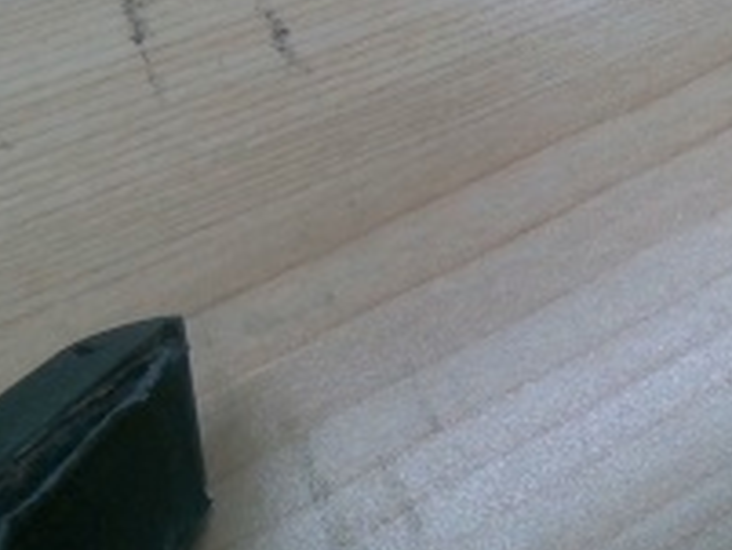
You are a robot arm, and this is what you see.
- How far is the point at (427, 296) from where the picture was taken? (Unit: cm)
- 10.9 cm
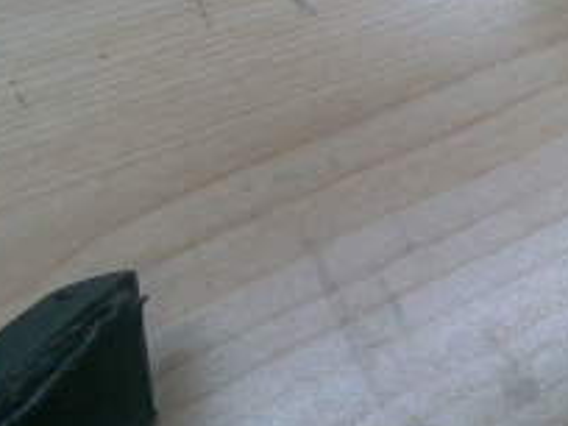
- How far is the point at (427, 229) from where the picture was taken? (Unit: cm)
- 10.9 cm
